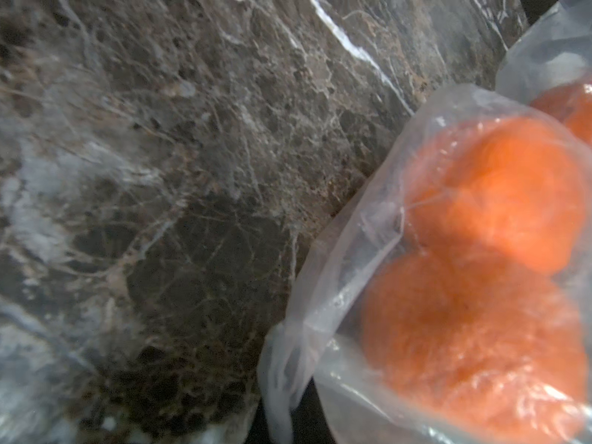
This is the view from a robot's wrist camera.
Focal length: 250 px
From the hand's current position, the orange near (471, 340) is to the right.
